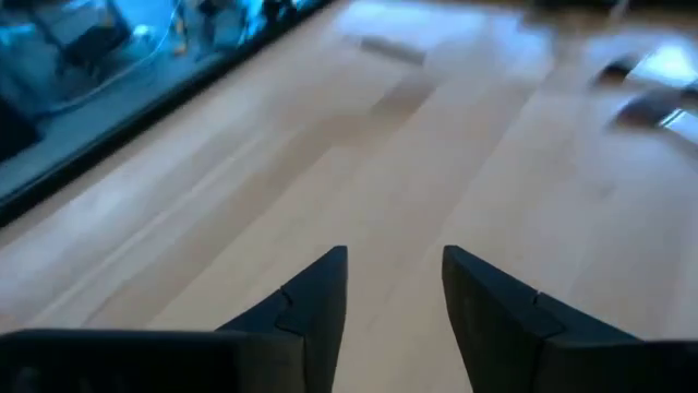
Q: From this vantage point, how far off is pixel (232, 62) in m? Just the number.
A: 0.507
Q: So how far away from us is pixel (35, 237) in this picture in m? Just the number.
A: 0.317
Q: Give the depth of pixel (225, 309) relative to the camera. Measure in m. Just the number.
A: 0.244
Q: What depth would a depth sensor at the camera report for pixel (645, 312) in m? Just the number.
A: 0.207
